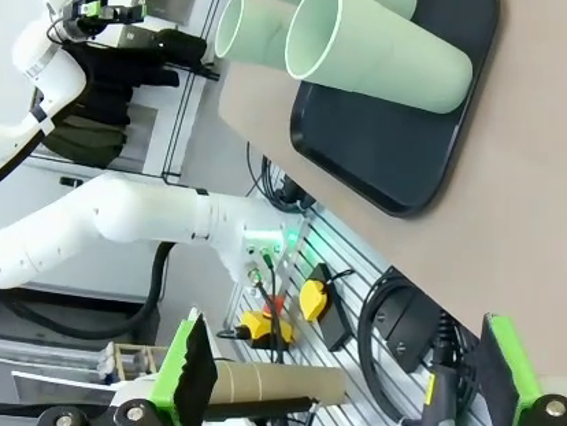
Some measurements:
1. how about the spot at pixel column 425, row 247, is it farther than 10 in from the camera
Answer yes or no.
Yes.
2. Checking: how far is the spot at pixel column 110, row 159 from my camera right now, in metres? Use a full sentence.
In camera coordinates, the spot at pixel column 110, row 159 has a depth of 3.21 m.
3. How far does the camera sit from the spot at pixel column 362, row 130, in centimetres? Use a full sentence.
From the viewpoint of this photo, the spot at pixel column 362, row 130 is 56 cm away.
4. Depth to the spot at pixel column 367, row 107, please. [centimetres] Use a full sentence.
The z-distance from the camera to the spot at pixel column 367, row 107 is 55 cm.
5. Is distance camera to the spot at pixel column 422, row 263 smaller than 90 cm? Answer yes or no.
Yes.
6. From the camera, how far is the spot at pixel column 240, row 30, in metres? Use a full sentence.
Measured from the camera, the spot at pixel column 240, row 30 is 0.52 m away.
